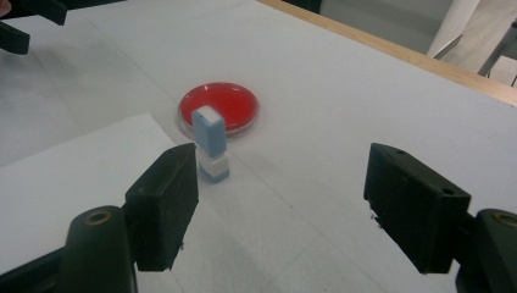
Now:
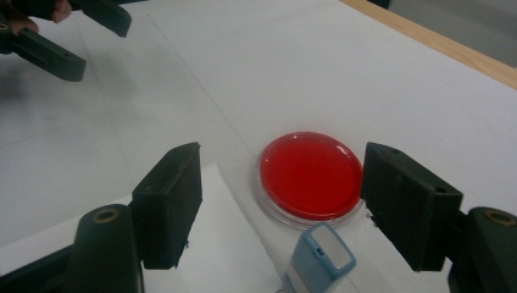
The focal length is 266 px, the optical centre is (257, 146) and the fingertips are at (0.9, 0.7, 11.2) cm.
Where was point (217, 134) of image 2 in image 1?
[150, 95]
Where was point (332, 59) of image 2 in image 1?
[247, 40]
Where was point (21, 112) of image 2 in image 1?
out of view
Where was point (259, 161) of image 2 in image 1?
[180, 104]
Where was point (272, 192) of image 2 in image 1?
[189, 117]
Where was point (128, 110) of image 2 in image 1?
[74, 86]
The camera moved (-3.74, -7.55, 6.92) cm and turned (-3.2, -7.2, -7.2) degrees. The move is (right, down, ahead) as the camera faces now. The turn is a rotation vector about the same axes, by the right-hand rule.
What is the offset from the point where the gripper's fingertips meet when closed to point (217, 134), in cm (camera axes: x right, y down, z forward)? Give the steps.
Same point in image 1: (150, 95)
Lens distortion: small
Corrected for the turn = (150, 95) rotated by (3.2, 7.2, 7.2) degrees = (194, 71)
Disparity in y = 71 − 134 = -63 px
Pixels from centre = 71 − 146 = -75 px
Depth = (focal length × move down − pixels from centre × move ahead) / disparity = (266 × (-7.55) − (-75) × 6.92) / (-63) = (-2008.3 − (-519)) / (-63) = -1489.3 / (-63) = 23.6 cm
Right of the camera = (x − centre x) × depth / focal length = (217 − 257) × 23.6 / 266 = -3.5 cm
Down from the camera = (y − centre y) × depth / focal length = (134 − 146) × 23.6 / 266 = -1.1 cm
Offset = (right, down, depth) − fingertips = (-3.5, -1.1, 23.6) − (0.9, 0.7, 11.2) = (-4.4, -1.8, 12.4) cm
Between the fingers? no
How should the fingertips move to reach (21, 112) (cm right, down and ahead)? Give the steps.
Same point in image 1: out of view, so can't triangulate
Depth ≈ 24.2 cm
Right of the camera ≈ -21.8 cm
Down from the camera ≈ -3.1 cm
Offset = (right, down, depth) − fingertips = (-21.8, -3.1, 24.2) − (0.9, 0.7, 11.2) = (-22.7, -3.8, 13.0) cm
Between the fingers? no
